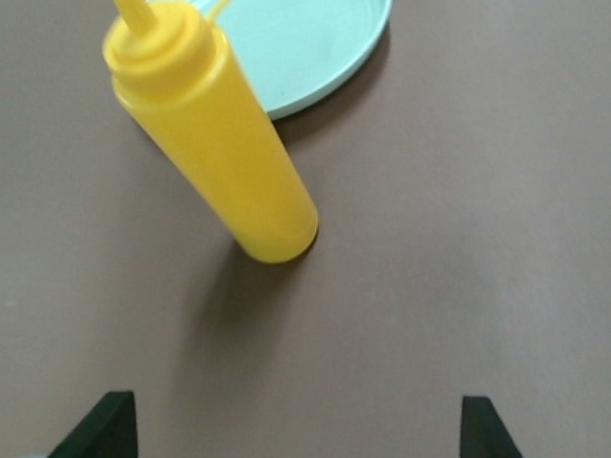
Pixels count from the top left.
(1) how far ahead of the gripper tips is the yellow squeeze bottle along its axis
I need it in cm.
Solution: Approximately 4.9 cm.
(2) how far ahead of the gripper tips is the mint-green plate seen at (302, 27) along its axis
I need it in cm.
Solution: Approximately 25.7 cm.
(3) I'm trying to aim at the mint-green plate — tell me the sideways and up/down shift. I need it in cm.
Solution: 1.4 cm to the left, 16.0 cm up.
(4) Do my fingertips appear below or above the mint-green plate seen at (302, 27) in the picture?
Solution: Below.
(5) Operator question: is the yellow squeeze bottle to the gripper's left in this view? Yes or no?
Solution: Yes.
